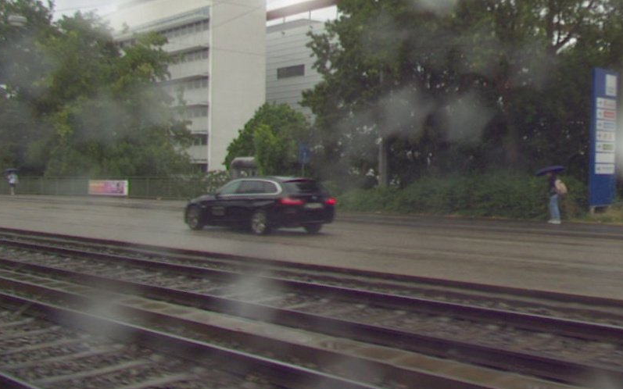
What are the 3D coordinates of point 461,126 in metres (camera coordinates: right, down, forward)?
(6.07, -2.66, 30.86)

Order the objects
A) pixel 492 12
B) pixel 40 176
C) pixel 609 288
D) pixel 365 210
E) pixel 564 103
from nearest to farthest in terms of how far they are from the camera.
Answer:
pixel 609 288 < pixel 365 210 < pixel 492 12 < pixel 564 103 < pixel 40 176

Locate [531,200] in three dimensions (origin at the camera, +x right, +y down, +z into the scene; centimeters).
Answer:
(711, 22, 2457)

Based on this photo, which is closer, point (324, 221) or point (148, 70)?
point (324, 221)

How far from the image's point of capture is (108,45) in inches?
2754

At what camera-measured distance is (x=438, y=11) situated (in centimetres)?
2241

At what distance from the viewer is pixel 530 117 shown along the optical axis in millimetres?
26391

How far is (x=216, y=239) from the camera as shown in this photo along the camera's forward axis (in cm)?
2085

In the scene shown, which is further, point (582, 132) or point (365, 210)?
point (582, 132)

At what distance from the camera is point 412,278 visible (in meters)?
11.6

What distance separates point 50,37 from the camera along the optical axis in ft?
201

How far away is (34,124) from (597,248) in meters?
56.6

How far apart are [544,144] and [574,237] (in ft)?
24.2

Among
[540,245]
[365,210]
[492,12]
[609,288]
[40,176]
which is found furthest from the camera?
[40,176]

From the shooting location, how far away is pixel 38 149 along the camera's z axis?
2438 inches

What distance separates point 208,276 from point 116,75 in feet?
167

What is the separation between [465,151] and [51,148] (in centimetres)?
4394

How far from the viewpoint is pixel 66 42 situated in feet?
201

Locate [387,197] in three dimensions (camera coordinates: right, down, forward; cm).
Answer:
(301, 11, 3052)

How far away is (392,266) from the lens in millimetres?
13249

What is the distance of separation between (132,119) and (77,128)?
4078mm

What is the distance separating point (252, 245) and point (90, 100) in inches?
1820
